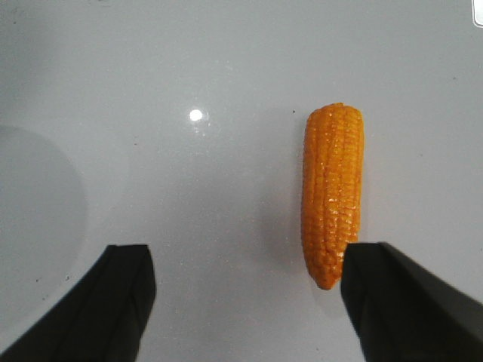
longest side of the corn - 13cm
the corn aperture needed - 4cm
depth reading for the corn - 27cm
